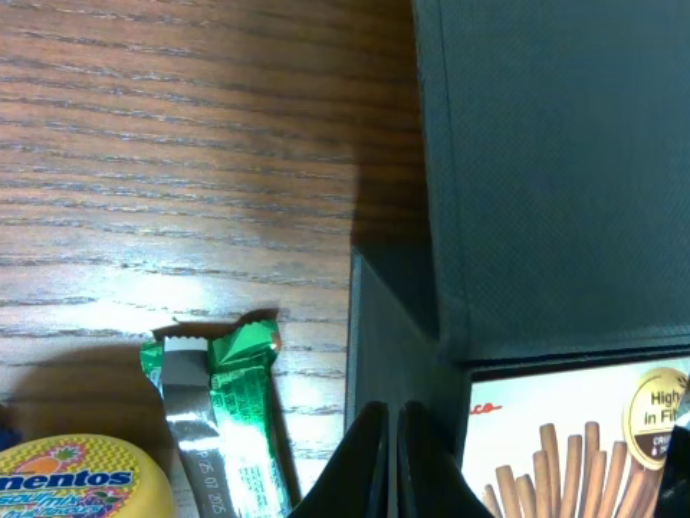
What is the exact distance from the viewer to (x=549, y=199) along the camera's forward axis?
0.259 feet

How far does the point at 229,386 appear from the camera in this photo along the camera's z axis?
137 mm

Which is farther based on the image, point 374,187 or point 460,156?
point 374,187

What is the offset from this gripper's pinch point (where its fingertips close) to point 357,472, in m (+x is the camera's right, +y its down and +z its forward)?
(-0.006, -0.004, -0.031)

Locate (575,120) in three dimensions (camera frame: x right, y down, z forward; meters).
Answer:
(0.043, -0.026, 0.082)

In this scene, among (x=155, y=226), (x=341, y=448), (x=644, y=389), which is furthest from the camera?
(x=155, y=226)

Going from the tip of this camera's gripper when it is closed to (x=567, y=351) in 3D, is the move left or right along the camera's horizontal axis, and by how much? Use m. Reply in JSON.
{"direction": "right", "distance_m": 0.030}

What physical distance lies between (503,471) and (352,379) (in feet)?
0.211

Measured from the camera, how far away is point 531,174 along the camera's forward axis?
79mm

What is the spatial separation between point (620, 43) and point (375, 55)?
6.9 centimetres

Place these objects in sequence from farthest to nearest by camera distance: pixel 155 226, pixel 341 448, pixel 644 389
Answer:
1. pixel 155 226
2. pixel 644 389
3. pixel 341 448

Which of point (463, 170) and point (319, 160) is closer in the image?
point (463, 170)

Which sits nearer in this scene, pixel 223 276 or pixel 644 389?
pixel 644 389

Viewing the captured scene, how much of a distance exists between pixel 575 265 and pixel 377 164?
0.259 feet

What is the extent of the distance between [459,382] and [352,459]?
0.023 meters

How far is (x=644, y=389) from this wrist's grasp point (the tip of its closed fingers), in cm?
6.6

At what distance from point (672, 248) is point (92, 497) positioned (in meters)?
0.146

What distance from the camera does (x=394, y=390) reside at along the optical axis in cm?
11.0

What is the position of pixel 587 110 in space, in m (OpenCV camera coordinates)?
(0.045, -0.028, 0.083)

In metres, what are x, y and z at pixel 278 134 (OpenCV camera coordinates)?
(-0.019, -0.036, 0.138)

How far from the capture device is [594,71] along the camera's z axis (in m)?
0.085

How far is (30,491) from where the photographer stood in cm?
12.2

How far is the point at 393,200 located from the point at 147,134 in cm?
7.3

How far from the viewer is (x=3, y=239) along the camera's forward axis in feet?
0.440

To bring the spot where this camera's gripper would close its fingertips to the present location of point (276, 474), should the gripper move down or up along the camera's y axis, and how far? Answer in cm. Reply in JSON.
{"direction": "down", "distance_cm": 3.2}

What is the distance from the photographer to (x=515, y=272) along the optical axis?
76 mm

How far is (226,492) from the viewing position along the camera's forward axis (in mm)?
144
